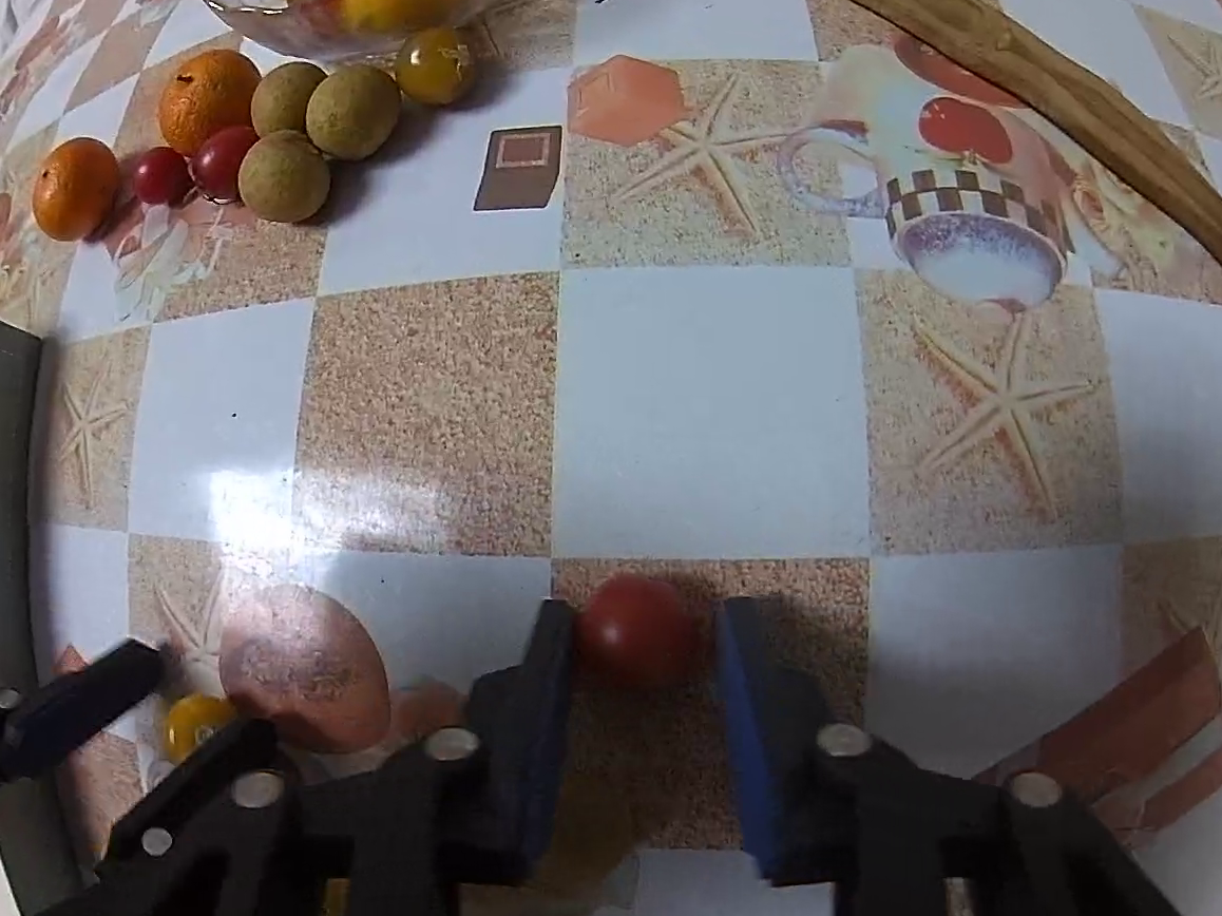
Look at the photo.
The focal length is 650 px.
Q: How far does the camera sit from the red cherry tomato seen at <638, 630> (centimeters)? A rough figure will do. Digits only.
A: 11
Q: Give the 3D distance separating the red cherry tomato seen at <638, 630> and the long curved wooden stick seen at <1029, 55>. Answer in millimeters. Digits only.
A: 179
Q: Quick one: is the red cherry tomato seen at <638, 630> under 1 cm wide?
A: no
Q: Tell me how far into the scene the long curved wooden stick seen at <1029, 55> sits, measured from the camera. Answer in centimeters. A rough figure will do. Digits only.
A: 13
